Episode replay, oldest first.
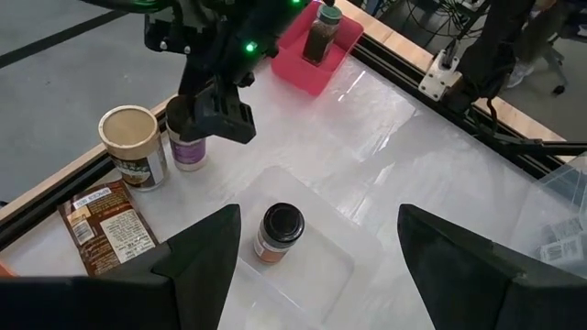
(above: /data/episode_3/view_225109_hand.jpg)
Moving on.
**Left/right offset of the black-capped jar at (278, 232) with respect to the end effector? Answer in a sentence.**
In the left-right direction, the black-capped jar at (278, 232) is displaced from the claw by 2.8 cm left.

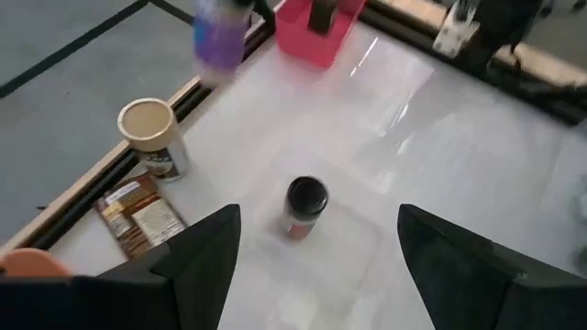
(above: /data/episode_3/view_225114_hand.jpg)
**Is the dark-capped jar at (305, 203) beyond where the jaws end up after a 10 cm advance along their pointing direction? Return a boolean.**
True

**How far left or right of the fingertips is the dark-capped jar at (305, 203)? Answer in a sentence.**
The off-center distance of the dark-capped jar at (305, 203) from the gripper centerline is 0.1 cm left.

